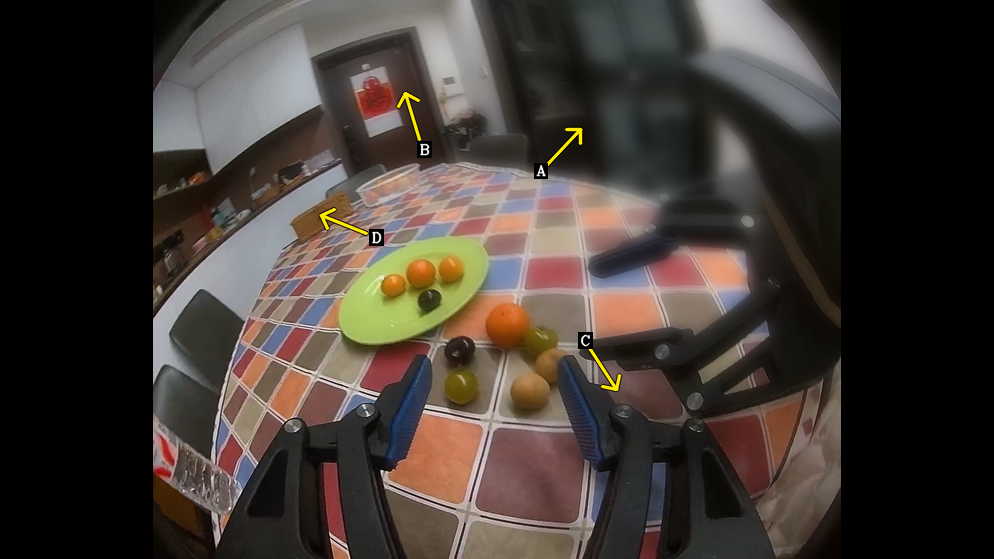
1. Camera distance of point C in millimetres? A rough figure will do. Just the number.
179
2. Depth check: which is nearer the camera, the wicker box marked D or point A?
wicker box marked D
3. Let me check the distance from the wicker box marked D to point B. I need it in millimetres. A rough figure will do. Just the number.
1855
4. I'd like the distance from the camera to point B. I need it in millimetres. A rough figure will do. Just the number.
1839
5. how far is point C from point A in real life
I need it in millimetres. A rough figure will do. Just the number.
2609
